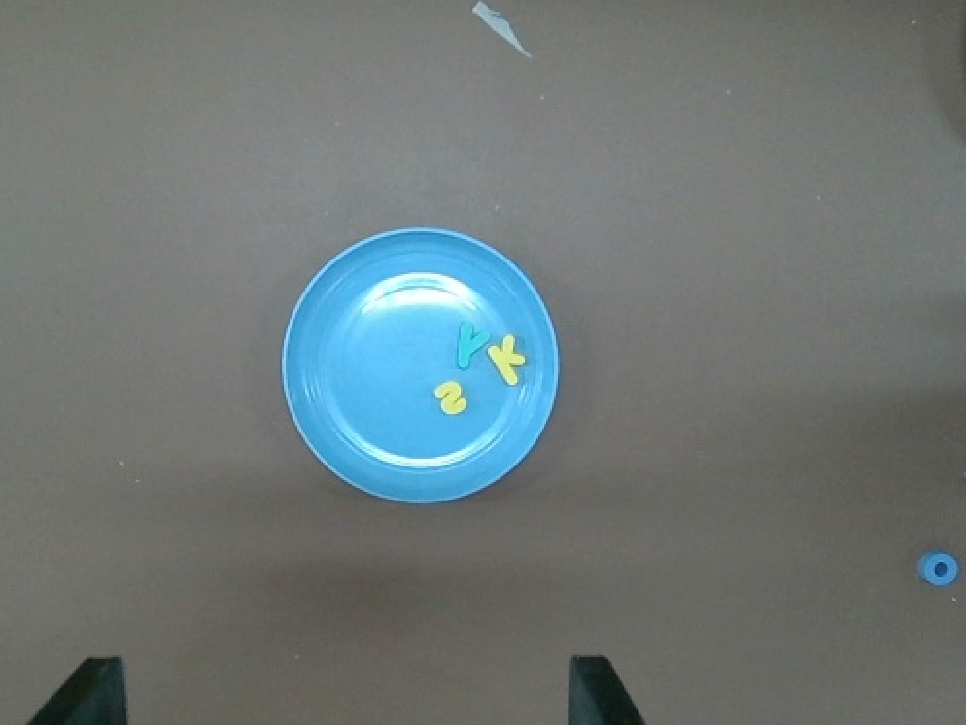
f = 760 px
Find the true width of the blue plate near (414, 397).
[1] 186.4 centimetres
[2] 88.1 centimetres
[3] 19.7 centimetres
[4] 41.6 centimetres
3

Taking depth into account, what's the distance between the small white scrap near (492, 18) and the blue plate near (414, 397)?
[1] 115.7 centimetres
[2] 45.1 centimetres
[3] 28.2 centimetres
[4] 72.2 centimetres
3

